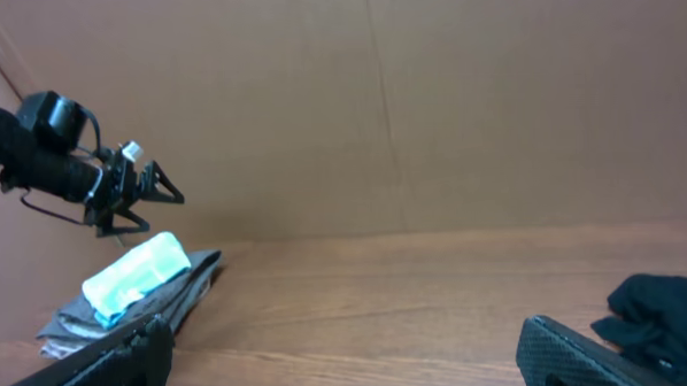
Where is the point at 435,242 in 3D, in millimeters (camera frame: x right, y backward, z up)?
(217, -871, -117)

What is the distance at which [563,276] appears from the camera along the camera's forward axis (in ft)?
2.277

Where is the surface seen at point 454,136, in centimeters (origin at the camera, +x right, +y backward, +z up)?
(23.4, -78.5, 12.0)

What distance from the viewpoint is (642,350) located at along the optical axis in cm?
51.2

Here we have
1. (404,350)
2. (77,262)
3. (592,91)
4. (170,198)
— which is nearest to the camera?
(170,198)

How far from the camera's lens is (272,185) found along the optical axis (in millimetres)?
944

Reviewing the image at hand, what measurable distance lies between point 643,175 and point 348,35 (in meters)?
0.656

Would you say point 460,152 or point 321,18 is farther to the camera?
point 460,152

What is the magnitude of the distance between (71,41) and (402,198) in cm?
84.4

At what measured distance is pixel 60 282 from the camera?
40.38 inches

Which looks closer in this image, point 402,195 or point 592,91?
point 592,91

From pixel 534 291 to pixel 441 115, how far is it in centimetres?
38.2

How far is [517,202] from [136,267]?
86.5 centimetres

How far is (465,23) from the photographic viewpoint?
676 millimetres

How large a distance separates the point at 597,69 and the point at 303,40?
55.2 cm

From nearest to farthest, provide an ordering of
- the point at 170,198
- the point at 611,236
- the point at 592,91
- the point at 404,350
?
the point at 170,198 < the point at 404,350 < the point at 592,91 < the point at 611,236

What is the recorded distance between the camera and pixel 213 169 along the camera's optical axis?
956mm

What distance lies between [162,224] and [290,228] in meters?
0.401

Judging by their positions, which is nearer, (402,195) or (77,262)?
(402,195)

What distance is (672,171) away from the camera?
2.390ft

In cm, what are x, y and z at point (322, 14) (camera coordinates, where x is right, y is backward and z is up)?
(-4.0, -71.6, 34.3)

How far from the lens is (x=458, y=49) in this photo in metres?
0.700

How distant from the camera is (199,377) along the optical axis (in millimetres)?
659
